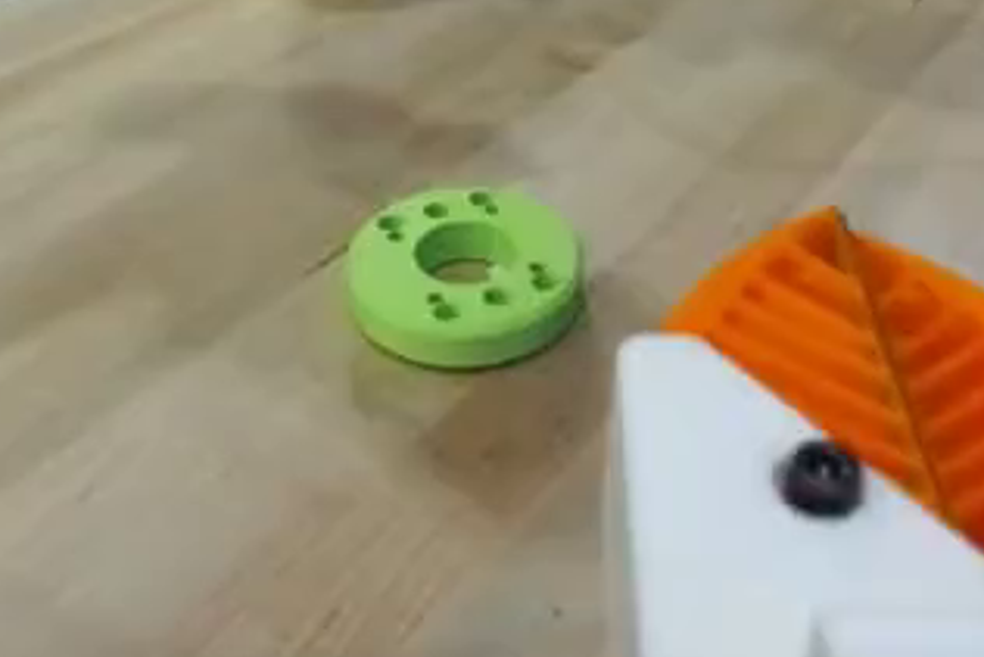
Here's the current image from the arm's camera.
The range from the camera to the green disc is 0.447 m.
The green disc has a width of 0.084 m.
